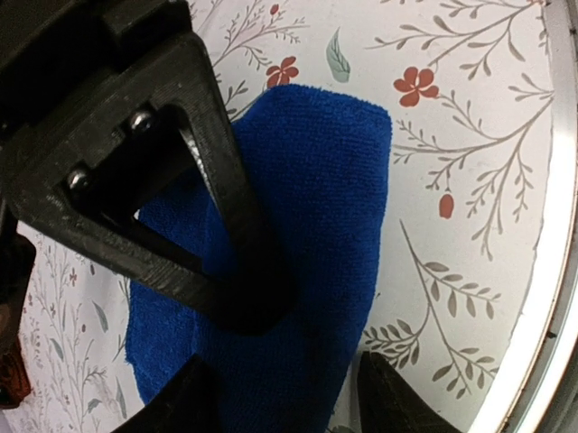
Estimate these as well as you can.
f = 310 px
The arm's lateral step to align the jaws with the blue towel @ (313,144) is 7 millimetres right.
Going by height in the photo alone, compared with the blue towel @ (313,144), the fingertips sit lower.
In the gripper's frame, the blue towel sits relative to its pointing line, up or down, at 69 millimetres up.
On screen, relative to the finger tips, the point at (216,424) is lower.
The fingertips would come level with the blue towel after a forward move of 15 millimetres.
